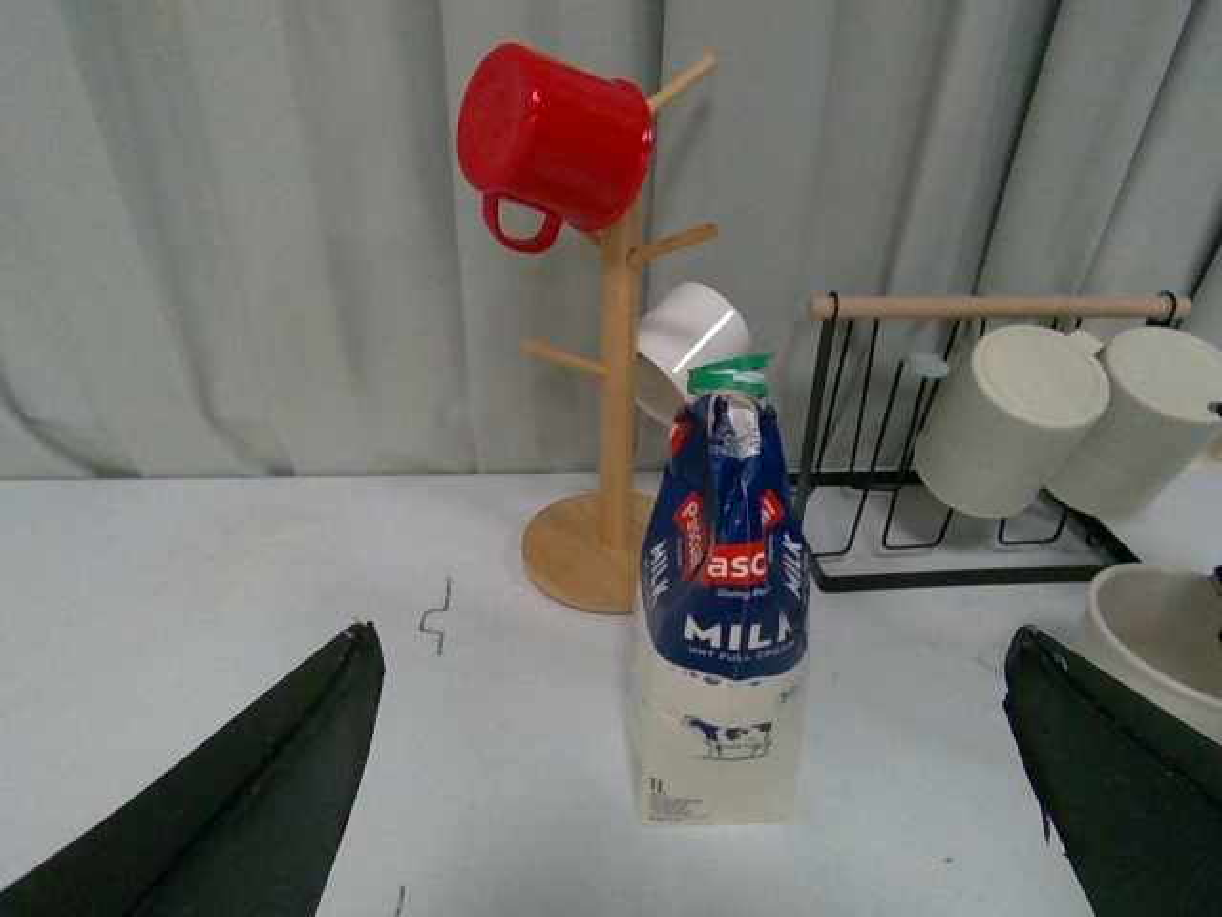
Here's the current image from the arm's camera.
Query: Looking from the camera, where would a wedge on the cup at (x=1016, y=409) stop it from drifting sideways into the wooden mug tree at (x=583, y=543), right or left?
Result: left
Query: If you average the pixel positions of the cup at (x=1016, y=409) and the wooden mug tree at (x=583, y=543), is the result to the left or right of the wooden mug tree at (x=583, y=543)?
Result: right
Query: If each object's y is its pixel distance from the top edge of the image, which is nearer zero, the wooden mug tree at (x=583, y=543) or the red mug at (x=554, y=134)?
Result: the red mug
